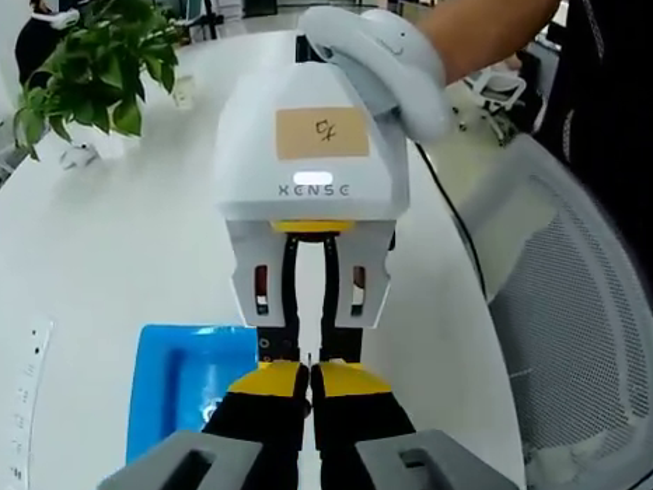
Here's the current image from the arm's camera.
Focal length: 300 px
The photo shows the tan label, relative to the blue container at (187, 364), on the right.
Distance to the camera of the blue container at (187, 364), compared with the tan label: farther.
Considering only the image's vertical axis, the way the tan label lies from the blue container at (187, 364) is up.
